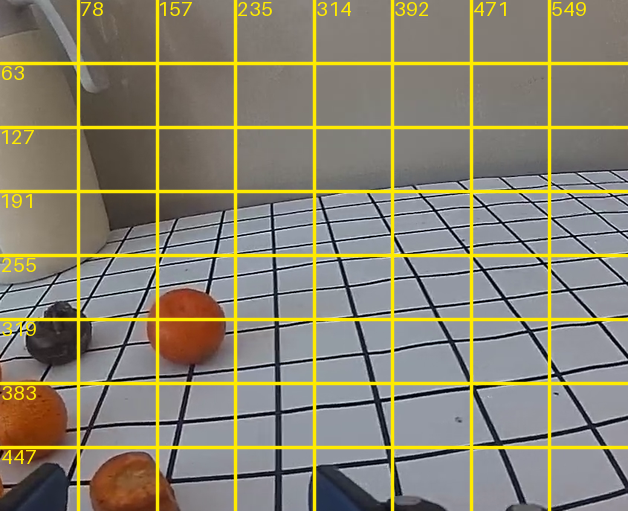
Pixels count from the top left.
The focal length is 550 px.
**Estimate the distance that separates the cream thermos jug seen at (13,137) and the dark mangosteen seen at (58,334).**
Approx. 7.9 inches.

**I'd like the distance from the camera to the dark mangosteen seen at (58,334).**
Approx. 12.1 inches.

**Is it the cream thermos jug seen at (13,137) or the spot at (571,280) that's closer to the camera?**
The spot at (571,280).

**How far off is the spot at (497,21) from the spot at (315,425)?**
Approx. 18.6 inches.

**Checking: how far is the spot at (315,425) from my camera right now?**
Approx. 9.6 inches.

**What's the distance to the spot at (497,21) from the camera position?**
Approx. 20.7 inches.

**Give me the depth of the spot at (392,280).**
Approx. 14.6 inches.

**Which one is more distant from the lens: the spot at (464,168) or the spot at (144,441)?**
The spot at (464,168).

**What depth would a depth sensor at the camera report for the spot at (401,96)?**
Approx. 21.6 inches.

